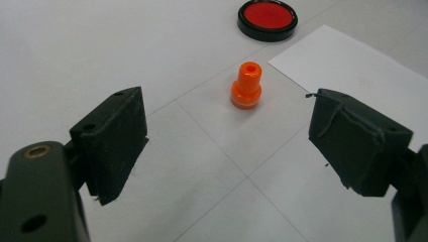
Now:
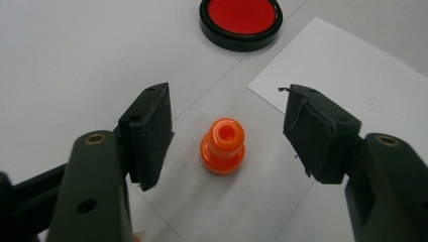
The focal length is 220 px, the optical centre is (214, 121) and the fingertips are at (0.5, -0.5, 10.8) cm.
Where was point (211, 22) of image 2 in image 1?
[245, 19]
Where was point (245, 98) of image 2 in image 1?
[266, 69]
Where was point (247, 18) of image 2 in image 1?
[272, 19]
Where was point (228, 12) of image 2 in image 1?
[258, 14]
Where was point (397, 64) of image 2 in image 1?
[386, 59]
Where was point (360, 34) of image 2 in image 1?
[359, 38]
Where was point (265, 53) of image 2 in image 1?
[283, 44]
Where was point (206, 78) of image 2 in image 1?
[238, 54]
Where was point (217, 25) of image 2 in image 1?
[249, 21]
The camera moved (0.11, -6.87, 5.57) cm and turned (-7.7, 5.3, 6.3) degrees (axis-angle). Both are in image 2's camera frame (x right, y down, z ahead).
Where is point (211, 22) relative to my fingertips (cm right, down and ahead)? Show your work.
In image 1: (245, 19)
Lens distortion: small
Corrected for the turn = (245, 19) rotated by (7.7, -5.3, -6.3) degrees = (212, -21)
Disparity in y = -21 - 22 = -43 px
Pixels from centre = -21 - 121 = -142 px
Depth = (focal length * move down - pixels from centre * move ahead) / disparity = (220 * (-6.87) - (-142) * 5.57) / (-43) = (-1511.4 - (-790.94)) / (-43) = -720.46 / (-43) = 16.8 cm
Right of the camera = (x - centre x) * depth / focal length = (211 - 214) * 16.8 / 220 = -0.2 cm
Down from the camera = (y - centre y) * depth / focal length = (22 - 121) * 16.8 / 220 = -7.6 cm
From the fingertips = (right, down, depth) - fingertips = (-0.2, -7.6, 16.8) - (0.5, -0.5, 10.8) = (-0.7, -7.1, 6.0) cm
Is that point where the fingertips would close? no
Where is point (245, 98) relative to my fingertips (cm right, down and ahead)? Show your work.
In image 1: (266, 69)
Lens distortion: small
Corrected for the turn = (266, 69) rotated by (7.7, -5.3, -6.3) degrees = (239, 33)
Disparity in y = 33 - 98 = -65 px
Pixels from centre = 33 - 121 = -88 px
Depth = (focal length * move down - pixels from centre * move ahead) / disparity = (220 * (-6.87) - (-88) * 5.57) / (-65) = (-1511.4 - (-490.16)) / (-65) = -1021.24 / (-65) = 15.7 cm
Right of the camera = (x - centre x) * depth / focal length = (245 - 214) * 15.7 / 220 = 2.2 cm
Down from the camera = (y - centre y) * depth / focal length = (98 - 121) * 15.7 / 220 = -1.6 cm
From the fingertips = (right, down, depth) - fingertips = (2.2, -1.6, 15.7) - (0.5, -0.5, 10.8) = (1.7, -1.1, 4.9) cm
Is that point where the fingertips would close? no
